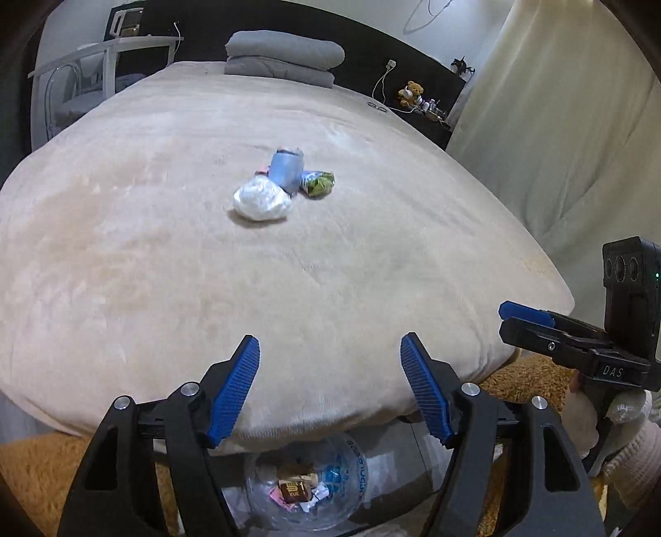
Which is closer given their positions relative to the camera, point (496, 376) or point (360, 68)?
point (496, 376)

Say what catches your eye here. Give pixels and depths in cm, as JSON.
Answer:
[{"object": "bed", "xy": [371, 268], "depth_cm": 28.2}]

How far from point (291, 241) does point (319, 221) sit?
0.049 meters

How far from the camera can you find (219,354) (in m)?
0.173

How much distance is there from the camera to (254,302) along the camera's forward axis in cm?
21.0

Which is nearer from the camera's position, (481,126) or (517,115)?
(517,115)

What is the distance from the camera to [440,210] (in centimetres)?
46.8

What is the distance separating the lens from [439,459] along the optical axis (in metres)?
0.579

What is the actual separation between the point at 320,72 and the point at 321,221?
1.393 m

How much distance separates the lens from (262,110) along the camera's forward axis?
20.06 inches

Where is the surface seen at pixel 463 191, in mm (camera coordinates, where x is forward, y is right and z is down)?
(660, 393, -252)

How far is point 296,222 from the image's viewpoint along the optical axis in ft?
0.926

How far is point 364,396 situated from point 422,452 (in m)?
0.613

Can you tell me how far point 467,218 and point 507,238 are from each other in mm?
167

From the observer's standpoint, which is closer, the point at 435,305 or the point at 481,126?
the point at 435,305

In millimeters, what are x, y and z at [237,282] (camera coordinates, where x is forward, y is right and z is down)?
(215, -84, 6)

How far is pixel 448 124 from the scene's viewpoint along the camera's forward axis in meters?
1.790

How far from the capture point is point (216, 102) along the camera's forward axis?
48.7 cm
